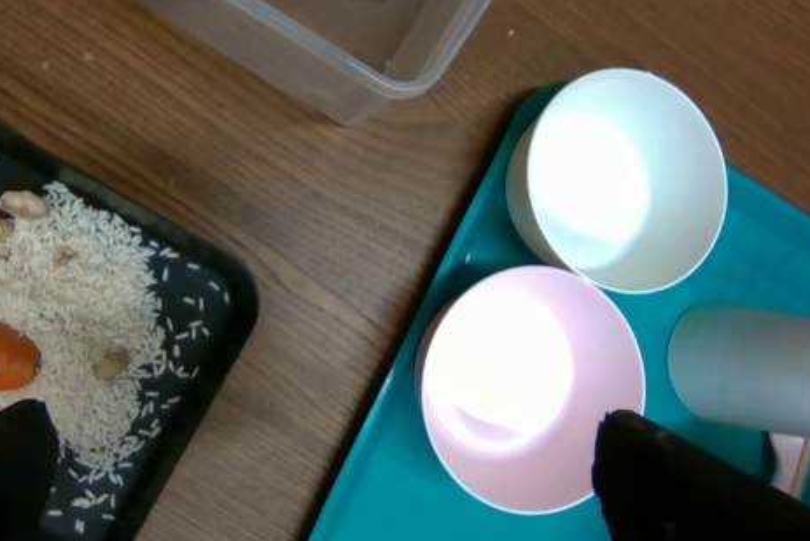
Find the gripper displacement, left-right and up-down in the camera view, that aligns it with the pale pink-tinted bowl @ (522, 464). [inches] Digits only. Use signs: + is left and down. (-4, +7)
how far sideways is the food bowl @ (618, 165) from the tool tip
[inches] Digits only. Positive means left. -7
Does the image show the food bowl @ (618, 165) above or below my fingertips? above
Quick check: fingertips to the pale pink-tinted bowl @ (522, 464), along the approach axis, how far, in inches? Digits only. 6
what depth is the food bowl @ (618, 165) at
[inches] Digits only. 14
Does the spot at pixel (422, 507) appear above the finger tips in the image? no
